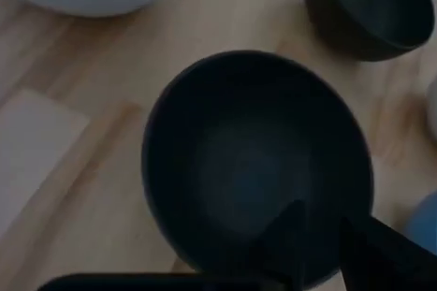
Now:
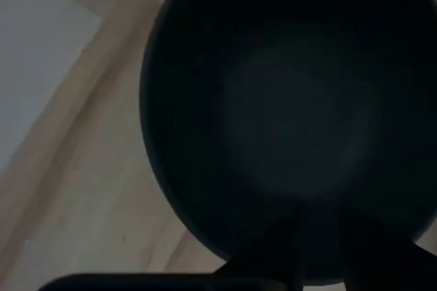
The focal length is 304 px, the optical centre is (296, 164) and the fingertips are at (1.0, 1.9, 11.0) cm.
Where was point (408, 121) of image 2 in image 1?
[334, 170]
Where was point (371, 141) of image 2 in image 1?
[310, 189]
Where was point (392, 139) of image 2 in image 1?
[325, 185]
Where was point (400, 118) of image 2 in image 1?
[328, 169]
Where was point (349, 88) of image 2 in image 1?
[288, 152]
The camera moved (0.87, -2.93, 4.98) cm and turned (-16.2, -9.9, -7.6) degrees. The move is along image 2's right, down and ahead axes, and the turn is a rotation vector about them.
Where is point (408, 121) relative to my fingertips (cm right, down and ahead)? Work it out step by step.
In image 1: (334, 170)
Lens distortion: small
Corrected for the turn = (334, 170) rotated by (16.2, 9.9, 7.6) degrees = (396, 90)
Parallax in y = 90 - 121 = -31 px
Pixels from centre = 90 - 164 = -74 px
Depth = (focal length * move down - pixels from centre * move ahead) / parallax = (304 * (-2.93) - (-74) * 4.98) / (-31) = (-890.72 - (-368.52)) / (-31) = -522.2 / (-31) = 16.8 cm
Right of the camera = (x - centre x) * depth / focal length = (408 - 296) * 16.8 / 304 = 6.2 cm
Down from the camera = (y - centre y) * depth / focal length = (121 - 164) * 16.8 / 304 = -2.4 cm
From the fingertips = (right, down, depth) - fingertips = (6.2, -2.4, 16.8) - (1.0, 1.9, 11.0) = (5.2, -4.3, 5.8) cm
Would closing now pinch that exact spot? no
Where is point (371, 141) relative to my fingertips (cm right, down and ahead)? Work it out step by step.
In image 1: (310, 189)
Lens distortion: small
Corrected for the turn = (310, 189) rotated by (16.2, 9.9, 7.6) degrees = (367, 107)
Parallax in y = 107 - 141 = -34 px
Pixels from centre = 107 - 164 = -57 px
Depth = (focal length * move down - pixels from centre * move ahead) / parallax = (304 * (-2.93) - (-57) * 4.98) / (-34) = (-890.72 - (-283.86)) / (-34) = -606.86 / (-34) = 17.8 cm
Right of the camera = (x - centre x) * depth / focal length = (371 - 296) * 17.8 / 304 = 4.4 cm
Down from the camera = (y - centre y) * depth / focal length = (141 - 164) * 17.8 / 304 = -1.3 cm
From the fingertips = (right, down, depth) - fingertips = (4.4, -1.3, 17.8) - (1.0, 1.9, 11.0) = (3.4, -3.2, 6.8) cm
Would closing now pinch that exact spot? no
